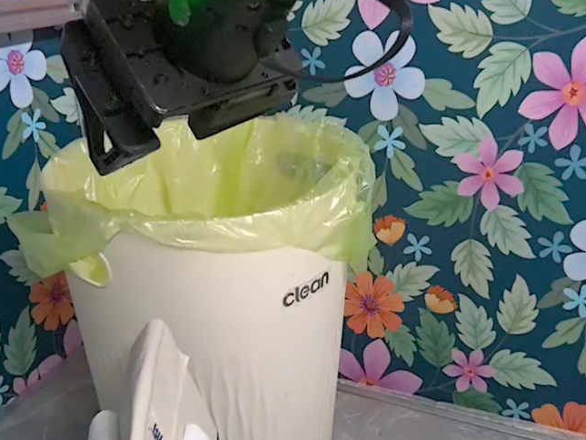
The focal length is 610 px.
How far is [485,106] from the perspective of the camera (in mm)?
633

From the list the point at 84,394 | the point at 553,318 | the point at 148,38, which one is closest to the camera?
the point at 148,38

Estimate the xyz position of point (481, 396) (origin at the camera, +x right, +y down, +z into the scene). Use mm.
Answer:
(242, 213, 756)

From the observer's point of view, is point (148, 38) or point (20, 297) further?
point (20, 297)

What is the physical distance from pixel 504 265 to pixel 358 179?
0.962 ft

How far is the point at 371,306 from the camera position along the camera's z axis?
30.39 inches

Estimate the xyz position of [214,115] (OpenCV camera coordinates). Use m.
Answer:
(-0.040, -0.050, 0.320)

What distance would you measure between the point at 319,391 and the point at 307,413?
2.1 centimetres

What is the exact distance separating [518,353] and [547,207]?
0.584 ft

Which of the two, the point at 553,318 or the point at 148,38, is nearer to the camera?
the point at 148,38

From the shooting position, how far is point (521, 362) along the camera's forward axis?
2.354ft

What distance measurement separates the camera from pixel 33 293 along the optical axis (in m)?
0.74

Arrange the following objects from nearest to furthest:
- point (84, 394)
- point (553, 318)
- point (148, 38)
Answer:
1. point (148, 38)
2. point (553, 318)
3. point (84, 394)

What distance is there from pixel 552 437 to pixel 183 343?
1.461 feet

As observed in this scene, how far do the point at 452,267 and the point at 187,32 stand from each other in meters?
0.51

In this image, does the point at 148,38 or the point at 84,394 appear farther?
the point at 84,394

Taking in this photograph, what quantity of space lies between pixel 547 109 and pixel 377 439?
378mm

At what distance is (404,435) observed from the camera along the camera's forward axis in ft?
2.19

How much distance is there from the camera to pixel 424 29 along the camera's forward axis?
629mm

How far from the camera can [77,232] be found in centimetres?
43.9

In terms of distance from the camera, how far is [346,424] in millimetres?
696

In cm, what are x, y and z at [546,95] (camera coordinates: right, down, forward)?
(25.4, -11.5, 60.6)

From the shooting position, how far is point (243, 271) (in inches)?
17.16
